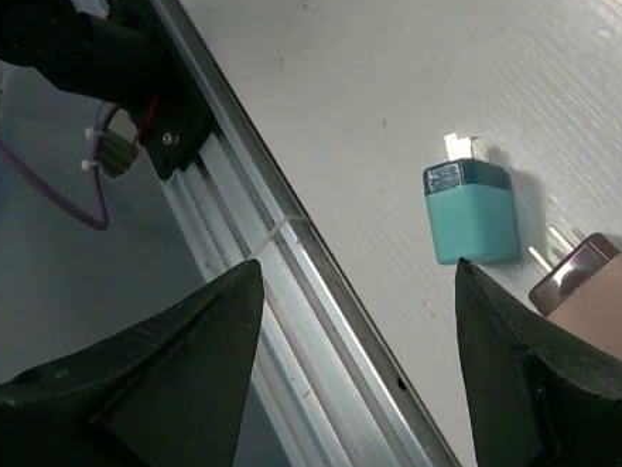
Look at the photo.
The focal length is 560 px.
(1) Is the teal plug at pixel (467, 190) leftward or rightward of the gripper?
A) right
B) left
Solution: A
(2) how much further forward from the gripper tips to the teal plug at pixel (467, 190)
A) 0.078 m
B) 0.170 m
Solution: A
